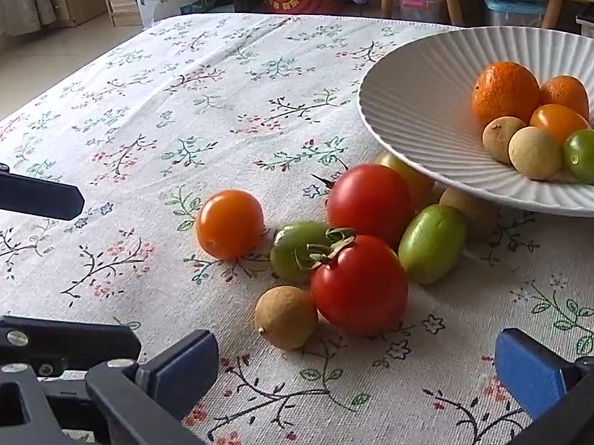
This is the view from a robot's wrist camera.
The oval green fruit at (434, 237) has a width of 1.0 in.
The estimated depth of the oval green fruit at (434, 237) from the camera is 7.7 in.
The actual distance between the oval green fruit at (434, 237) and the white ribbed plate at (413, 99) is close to 4.6 in.
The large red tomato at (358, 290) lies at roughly 6.8 in from the camera.
